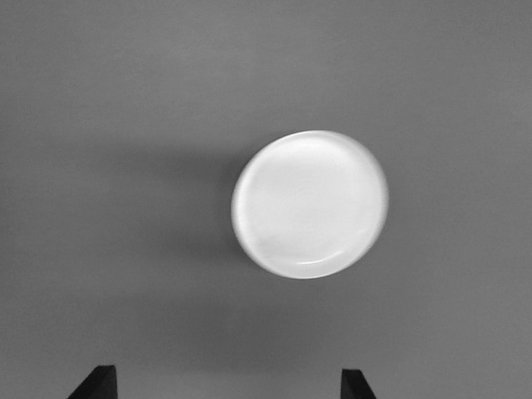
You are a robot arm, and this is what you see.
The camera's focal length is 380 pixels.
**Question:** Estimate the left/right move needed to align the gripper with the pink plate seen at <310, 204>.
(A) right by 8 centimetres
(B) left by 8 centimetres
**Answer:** A

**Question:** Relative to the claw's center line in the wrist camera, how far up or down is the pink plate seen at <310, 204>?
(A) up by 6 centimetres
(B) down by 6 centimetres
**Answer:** A

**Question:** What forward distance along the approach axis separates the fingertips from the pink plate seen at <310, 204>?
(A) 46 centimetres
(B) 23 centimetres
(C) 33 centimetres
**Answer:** C

